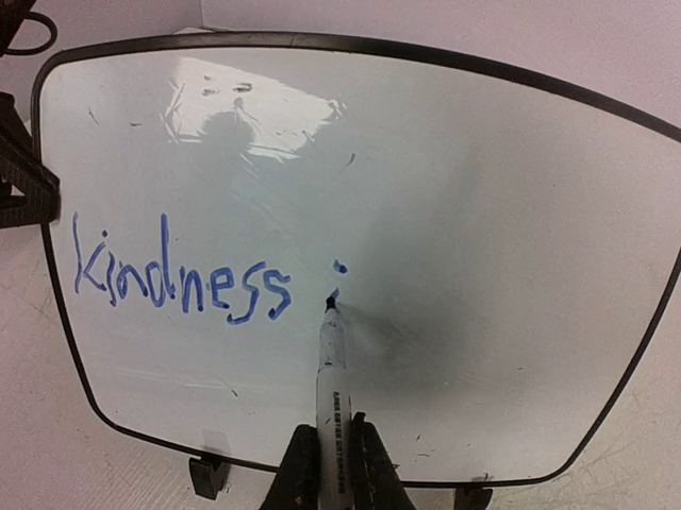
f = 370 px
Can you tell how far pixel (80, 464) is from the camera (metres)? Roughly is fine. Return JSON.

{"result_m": 0.19}

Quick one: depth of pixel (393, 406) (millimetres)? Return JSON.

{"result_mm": 153}

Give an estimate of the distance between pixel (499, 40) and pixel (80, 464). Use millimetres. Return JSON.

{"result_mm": 629}

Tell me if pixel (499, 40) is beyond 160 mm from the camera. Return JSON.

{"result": true}

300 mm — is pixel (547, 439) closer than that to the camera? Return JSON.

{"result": true}

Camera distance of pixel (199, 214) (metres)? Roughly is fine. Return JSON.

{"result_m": 0.12}

